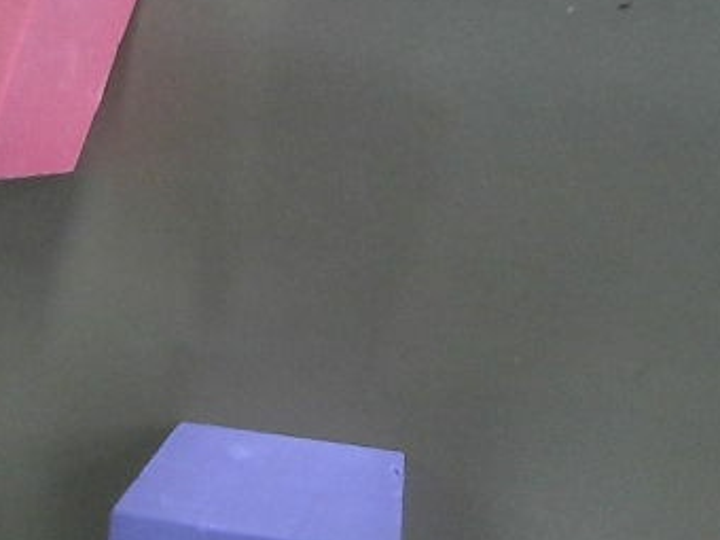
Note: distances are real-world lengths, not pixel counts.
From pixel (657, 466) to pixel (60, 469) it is 15.8 centimetres.
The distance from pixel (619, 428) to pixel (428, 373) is 5.0 centimetres.
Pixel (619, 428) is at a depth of 25.9 centimetres.
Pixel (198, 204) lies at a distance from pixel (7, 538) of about 10.8 centimetres.
